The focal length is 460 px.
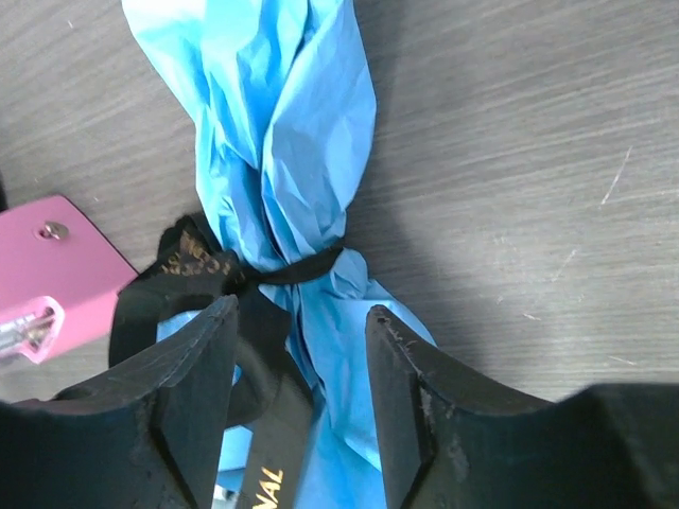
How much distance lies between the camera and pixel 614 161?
0.711 ft

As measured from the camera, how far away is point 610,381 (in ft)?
0.821

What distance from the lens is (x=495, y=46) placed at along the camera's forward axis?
21.8 cm

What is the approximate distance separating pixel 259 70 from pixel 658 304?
0.216m

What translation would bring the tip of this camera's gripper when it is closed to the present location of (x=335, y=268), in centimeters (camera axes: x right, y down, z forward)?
(1.1, -1.0, 8.7)

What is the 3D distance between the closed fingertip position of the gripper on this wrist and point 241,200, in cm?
6.7

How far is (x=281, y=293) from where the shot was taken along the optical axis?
209 millimetres

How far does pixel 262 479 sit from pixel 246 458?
1.1 centimetres

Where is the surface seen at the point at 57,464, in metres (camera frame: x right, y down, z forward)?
(-0.030, 0.023, 0.047)

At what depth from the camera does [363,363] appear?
0.229 m

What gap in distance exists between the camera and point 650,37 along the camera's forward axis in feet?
0.648

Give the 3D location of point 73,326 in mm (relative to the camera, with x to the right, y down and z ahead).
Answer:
(-199, 54, 329)

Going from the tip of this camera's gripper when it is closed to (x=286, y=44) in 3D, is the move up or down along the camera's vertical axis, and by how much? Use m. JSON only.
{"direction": "up", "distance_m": 0.098}

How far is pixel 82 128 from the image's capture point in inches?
13.03

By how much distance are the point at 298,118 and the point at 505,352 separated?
0.175 meters

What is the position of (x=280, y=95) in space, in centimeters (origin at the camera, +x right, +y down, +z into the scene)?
(-2.4, -6.3, 18.1)

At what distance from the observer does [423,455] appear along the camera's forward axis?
0.246 feet

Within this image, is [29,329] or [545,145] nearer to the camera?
[545,145]

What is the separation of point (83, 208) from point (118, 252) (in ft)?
0.152

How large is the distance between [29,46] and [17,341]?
0.718 ft

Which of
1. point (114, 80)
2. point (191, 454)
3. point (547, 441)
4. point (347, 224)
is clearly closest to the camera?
point (547, 441)

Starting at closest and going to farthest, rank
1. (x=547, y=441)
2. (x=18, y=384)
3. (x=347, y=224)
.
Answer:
(x=547, y=441)
(x=347, y=224)
(x=18, y=384)

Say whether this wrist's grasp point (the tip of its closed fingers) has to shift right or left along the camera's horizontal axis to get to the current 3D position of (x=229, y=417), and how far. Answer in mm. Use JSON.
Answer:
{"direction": "left", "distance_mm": 31}

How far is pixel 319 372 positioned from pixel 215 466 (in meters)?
0.107

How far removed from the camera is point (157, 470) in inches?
2.75

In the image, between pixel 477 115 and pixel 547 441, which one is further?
pixel 477 115

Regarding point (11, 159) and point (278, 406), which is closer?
point (278, 406)
